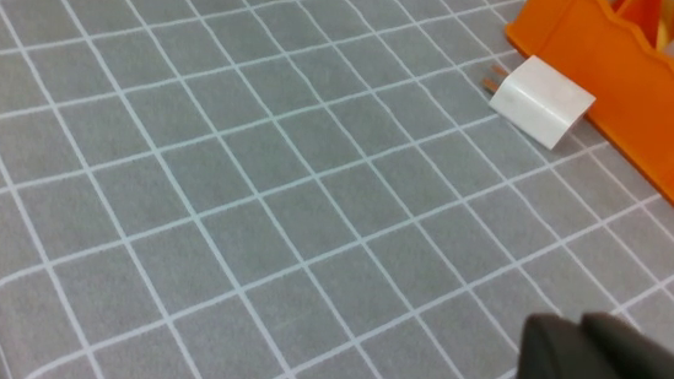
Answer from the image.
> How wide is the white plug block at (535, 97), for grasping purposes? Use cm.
5.3 centimeters
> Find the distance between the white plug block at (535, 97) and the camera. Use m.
0.496 meters
